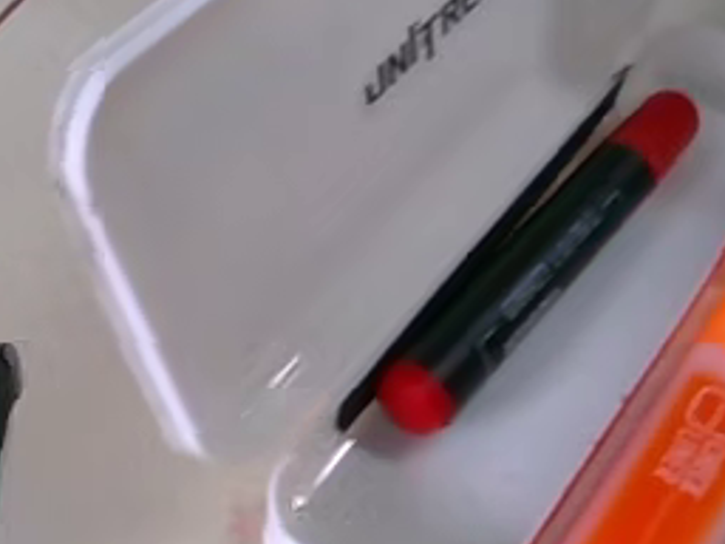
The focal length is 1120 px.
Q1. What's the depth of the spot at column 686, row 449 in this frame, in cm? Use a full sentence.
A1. The spot at column 686, row 449 lies at roughly 23 cm from the camera.

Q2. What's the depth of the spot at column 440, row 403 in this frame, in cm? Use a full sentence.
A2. The spot at column 440, row 403 lies at roughly 23 cm from the camera.

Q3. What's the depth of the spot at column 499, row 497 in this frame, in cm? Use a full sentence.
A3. The spot at column 499, row 497 lies at roughly 23 cm from the camera.

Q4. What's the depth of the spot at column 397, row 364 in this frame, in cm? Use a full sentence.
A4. The spot at column 397, row 364 lies at roughly 23 cm from the camera.

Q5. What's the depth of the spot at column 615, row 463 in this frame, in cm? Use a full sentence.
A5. The spot at column 615, row 463 lies at roughly 23 cm from the camera.

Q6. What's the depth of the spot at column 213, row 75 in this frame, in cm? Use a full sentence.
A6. The spot at column 213, row 75 lies at roughly 18 cm from the camera.

